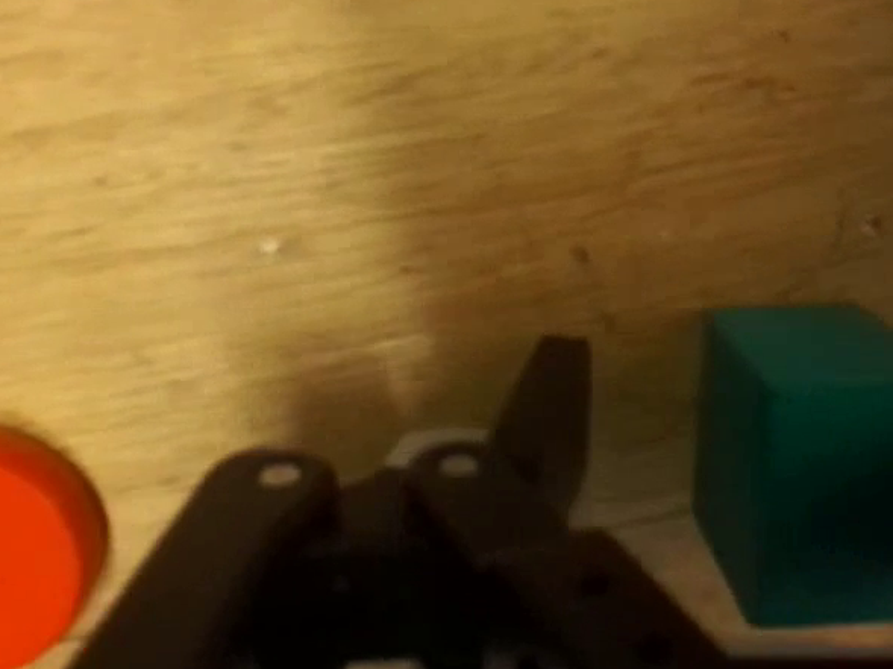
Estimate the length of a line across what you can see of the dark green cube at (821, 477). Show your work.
Actual size ≈ 4.4 cm
Opposite edges: (809, 626), (835, 307)
Size in pixels = √((835 - 809)² + (626 - 307)²) = 320 px
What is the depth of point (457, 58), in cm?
15.2
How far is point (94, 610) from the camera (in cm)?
16.8
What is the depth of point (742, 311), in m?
0.162
